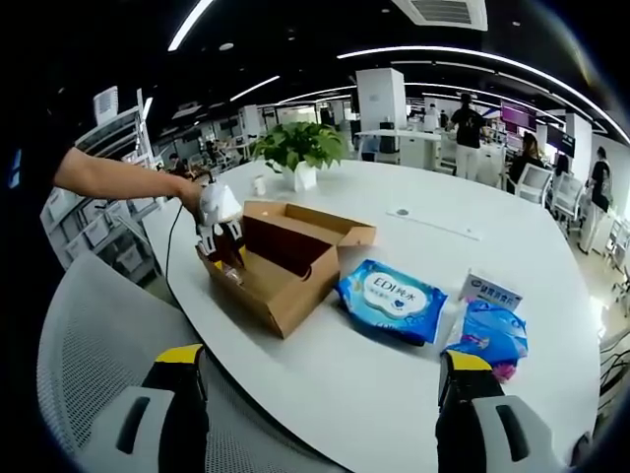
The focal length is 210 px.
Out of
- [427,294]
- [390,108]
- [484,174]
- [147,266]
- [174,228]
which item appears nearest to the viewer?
[427,294]

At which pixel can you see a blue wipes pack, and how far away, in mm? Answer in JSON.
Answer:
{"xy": [394, 299], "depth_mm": 305}

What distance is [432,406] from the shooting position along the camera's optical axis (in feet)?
0.62

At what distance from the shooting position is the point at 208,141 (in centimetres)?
494.7

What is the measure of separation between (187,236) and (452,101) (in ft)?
22.62

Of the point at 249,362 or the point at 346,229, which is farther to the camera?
the point at 346,229

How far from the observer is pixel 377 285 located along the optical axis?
0.33m

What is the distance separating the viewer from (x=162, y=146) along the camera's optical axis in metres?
4.12

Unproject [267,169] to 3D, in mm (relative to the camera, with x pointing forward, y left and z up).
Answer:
(1329, 389, 582)

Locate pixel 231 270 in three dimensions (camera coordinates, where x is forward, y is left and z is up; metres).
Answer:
(0.462, 0.217, -0.040)

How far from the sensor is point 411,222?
0.55 m

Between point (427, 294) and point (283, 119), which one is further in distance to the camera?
point (283, 119)

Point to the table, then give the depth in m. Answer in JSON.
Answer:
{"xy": [394, 383], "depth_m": 0.230}

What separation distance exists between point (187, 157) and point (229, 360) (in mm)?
6692

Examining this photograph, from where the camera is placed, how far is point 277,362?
0.28 m

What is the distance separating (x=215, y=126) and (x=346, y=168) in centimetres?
616.0

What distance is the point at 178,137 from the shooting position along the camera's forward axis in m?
4.35

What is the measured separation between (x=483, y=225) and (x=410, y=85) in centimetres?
649.8

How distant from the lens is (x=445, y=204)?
2.042ft
